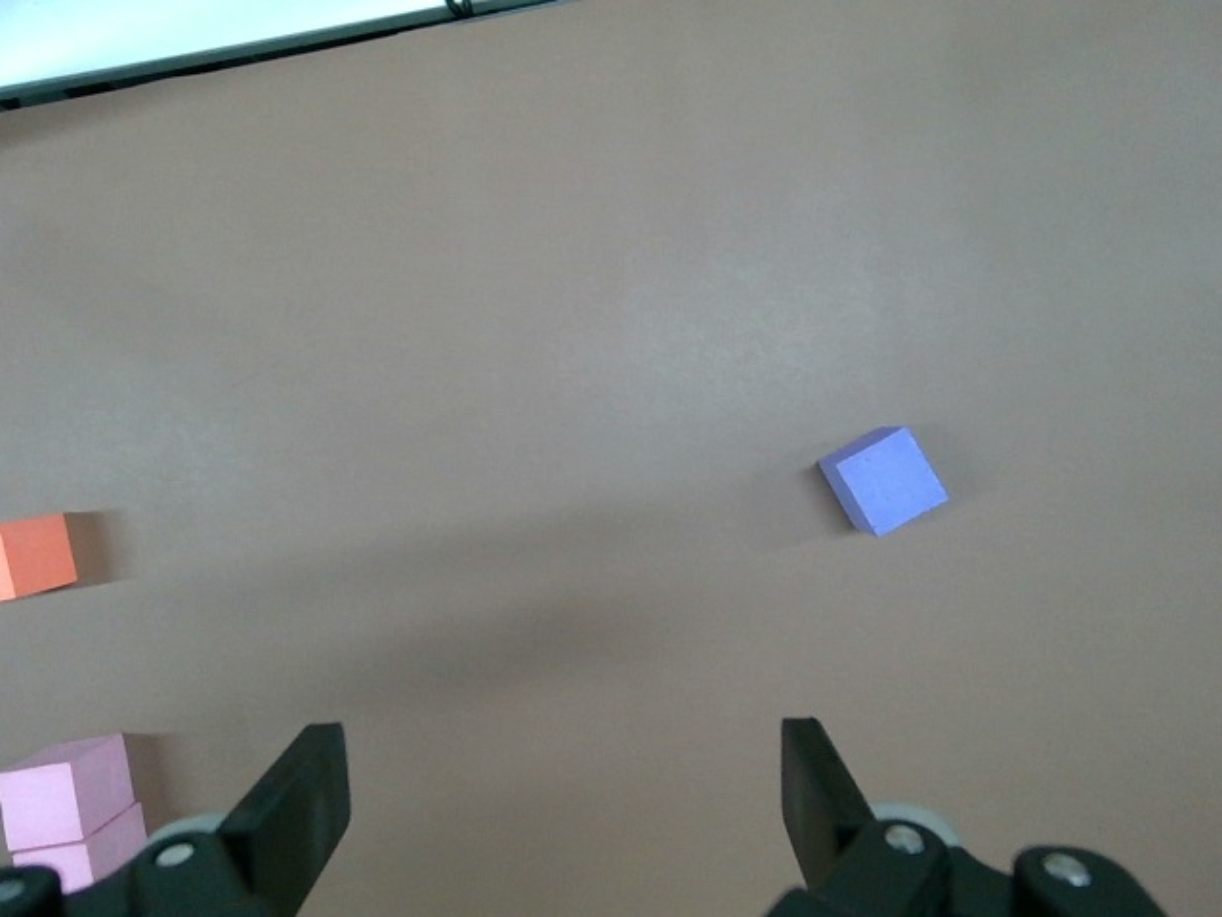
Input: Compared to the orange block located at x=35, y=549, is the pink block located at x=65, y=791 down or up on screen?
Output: Down.
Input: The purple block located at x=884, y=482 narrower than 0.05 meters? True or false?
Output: False.
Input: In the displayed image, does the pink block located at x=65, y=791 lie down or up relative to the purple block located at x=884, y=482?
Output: Down.
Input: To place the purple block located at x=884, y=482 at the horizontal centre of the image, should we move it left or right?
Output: Left.
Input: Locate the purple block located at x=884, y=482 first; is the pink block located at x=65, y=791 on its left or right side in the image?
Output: Left.
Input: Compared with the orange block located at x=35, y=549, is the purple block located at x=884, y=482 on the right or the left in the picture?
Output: Right.
